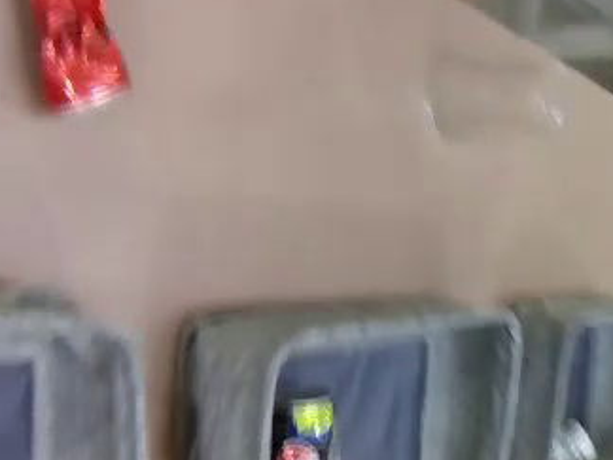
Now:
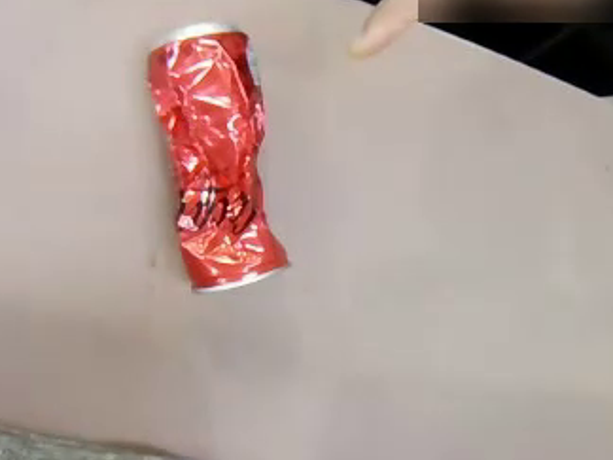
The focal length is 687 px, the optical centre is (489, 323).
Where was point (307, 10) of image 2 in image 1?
out of view
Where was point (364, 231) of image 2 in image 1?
[183, 61]
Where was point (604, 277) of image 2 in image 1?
[375, 106]
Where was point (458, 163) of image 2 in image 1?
[259, 2]
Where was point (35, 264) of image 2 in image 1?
out of view
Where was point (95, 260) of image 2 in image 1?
out of view
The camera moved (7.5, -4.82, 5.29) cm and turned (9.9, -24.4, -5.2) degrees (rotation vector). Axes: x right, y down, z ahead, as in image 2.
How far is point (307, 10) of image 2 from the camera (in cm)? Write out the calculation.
Match in image 1: out of view, so can't triangulate
Depth by eye ~ 36.5 cm
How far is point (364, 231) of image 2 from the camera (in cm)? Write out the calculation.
Match in image 1: (183, 61)
Lens distortion: too large to triangulate
Depth by eye ~ 40.7 cm
